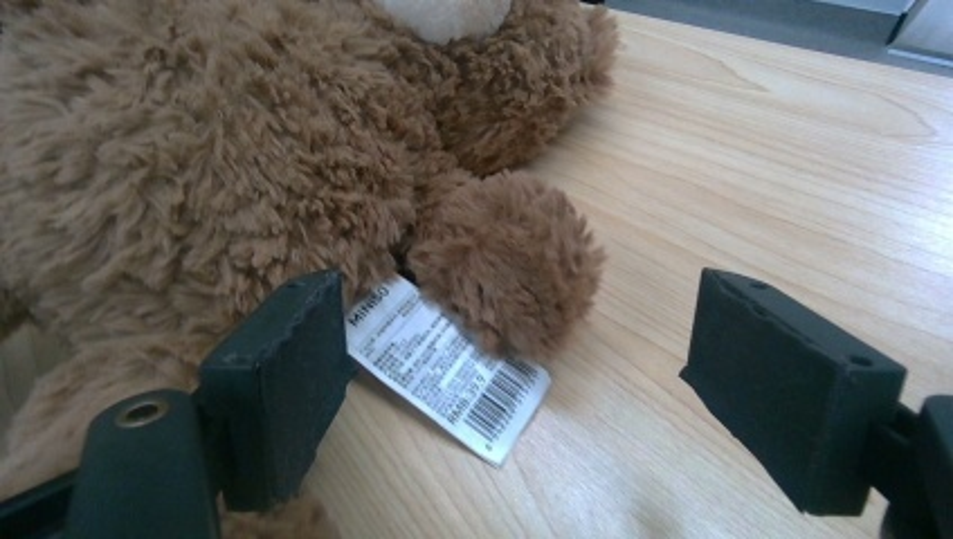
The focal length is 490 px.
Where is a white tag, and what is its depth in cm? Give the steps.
Location: (450, 364)
Opposite edges: (413, 406), (461, 332)
Size in the image = sqrt((461 - 413)^2 + (406 - 332)^2) = 88 px
Actual size ≈ 3.0 cm
Distance = focal length * actual size / size in the image = 490 * 3.0 / 88 = 16.7 cm
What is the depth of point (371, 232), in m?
0.16
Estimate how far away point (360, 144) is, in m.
0.15
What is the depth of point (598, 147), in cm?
24.2
